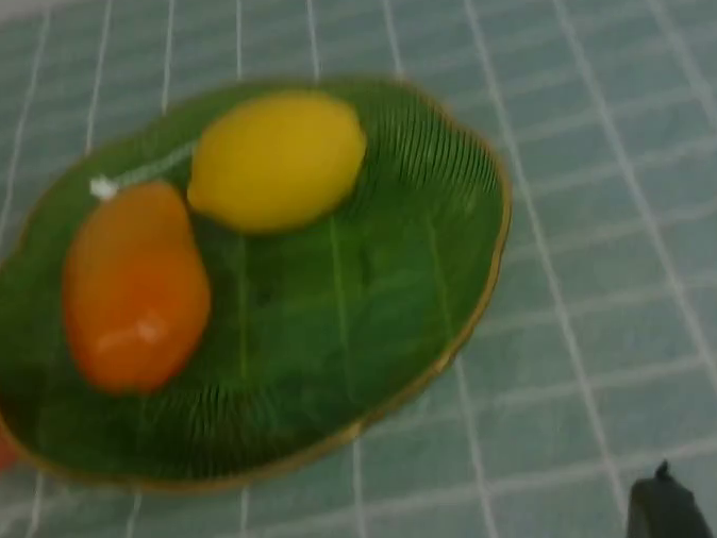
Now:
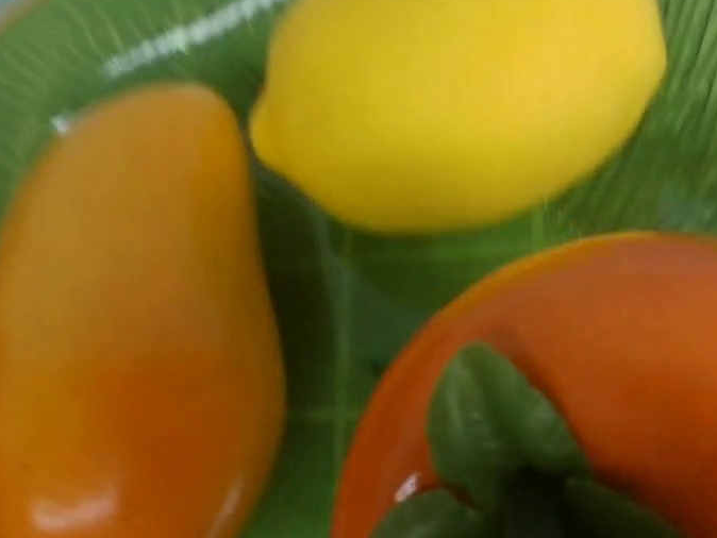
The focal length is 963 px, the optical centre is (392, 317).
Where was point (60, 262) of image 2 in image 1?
[110, 226]
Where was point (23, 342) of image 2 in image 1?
[95, 256]
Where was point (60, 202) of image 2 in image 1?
[109, 207]
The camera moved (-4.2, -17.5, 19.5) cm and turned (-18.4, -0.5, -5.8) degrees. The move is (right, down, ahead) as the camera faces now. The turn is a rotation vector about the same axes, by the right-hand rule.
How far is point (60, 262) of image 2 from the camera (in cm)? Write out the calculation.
Same point in image 1: (110, 226)
Lens distortion: small
Corrected for the turn = (110, 226) rotated by (18.4, 0.5, 5.8) degrees = (122, -138)
Disparity in y = -138 - 262 = -400 px
Pixels from centre = -138 - 317 = -455 px
Depth = (focal length * move down - pixels from centre * move ahead) / disparity = (963 * (-17.5) - (-455) * 19.5) / (-400) = (-16852.5 - (-8872.5)) / (-400) = -7980 / (-400) = 19.9 cm
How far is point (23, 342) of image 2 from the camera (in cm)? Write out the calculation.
Same point in image 1: (95, 256)
Lens distortion: small
Corrected for the turn = (95, 256) rotated by (18.4, 0.5, 5.8) degrees = (105, -104)
Disparity in y = -104 - 342 = -446 px
Pixels from centre = -104 - 317 = -421 px
Depth = (focal length * move down - pixels from centre * move ahead) / disparity = (963 * (-17.5) - (-421) * 19.5) / (-446) = (-16852.5 - (-8209.5)) / (-446) = -8643 / (-446) = 19.4 cm
